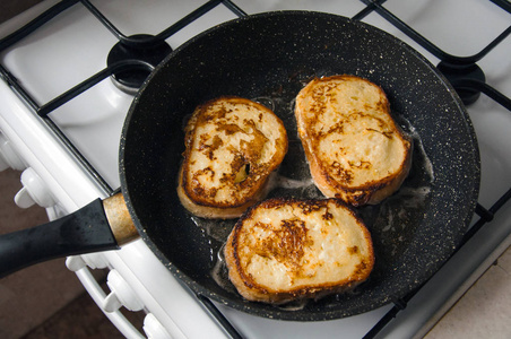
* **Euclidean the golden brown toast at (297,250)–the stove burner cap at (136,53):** 233 millimetres.
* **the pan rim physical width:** 252 millimetres.
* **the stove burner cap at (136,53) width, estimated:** 52 millimetres.
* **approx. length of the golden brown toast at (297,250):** 115 millimetres.
